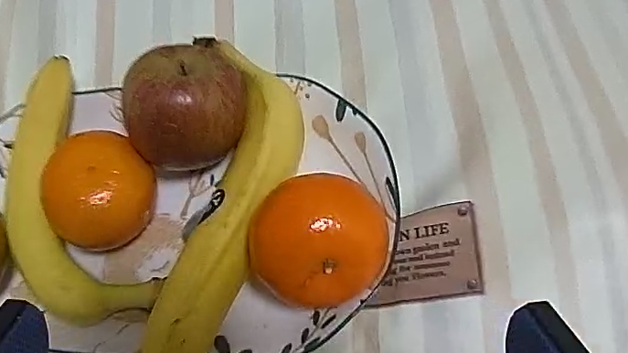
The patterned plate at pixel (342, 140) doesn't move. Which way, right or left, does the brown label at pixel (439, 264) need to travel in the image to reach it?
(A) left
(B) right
(A) left
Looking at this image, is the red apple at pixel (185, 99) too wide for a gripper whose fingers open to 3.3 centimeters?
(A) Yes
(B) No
(A) Yes
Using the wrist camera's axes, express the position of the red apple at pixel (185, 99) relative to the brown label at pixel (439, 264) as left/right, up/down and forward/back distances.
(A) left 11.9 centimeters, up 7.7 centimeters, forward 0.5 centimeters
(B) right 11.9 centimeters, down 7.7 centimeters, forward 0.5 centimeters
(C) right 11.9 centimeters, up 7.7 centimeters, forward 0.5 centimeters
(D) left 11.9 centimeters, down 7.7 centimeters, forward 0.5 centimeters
(A) left 11.9 centimeters, up 7.7 centimeters, forward 0.5 centimeters
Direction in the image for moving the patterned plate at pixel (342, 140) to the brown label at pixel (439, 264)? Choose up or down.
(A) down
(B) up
(A) down
